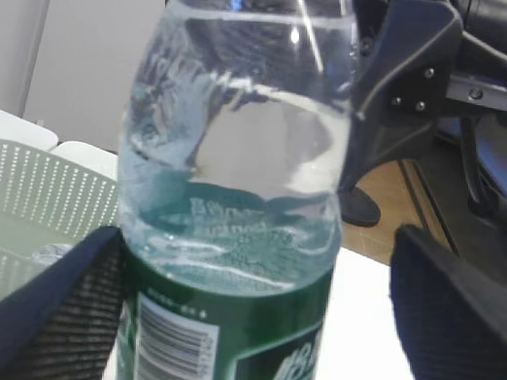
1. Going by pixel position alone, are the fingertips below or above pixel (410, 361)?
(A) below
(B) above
(B) above
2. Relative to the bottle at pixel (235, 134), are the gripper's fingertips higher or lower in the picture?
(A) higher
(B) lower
(B) lower
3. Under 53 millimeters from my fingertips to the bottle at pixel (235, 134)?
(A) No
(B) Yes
(B) Yes
